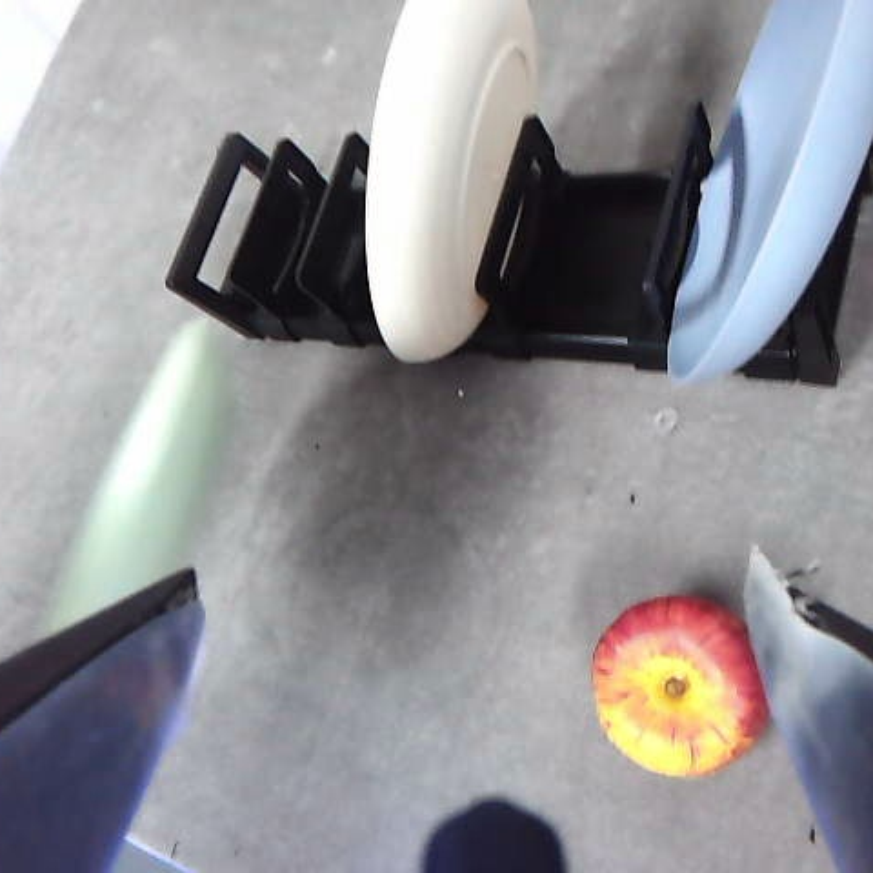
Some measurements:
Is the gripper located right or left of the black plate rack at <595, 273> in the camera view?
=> left
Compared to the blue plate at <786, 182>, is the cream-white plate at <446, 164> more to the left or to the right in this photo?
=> left
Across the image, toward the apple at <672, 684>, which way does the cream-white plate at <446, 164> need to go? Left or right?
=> right
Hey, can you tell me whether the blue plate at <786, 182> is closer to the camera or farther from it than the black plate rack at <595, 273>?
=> closer
